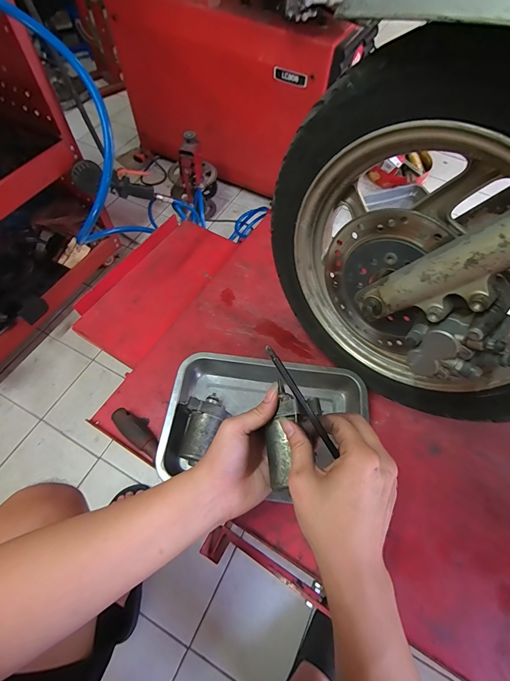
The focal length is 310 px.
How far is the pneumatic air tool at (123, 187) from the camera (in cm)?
85.6
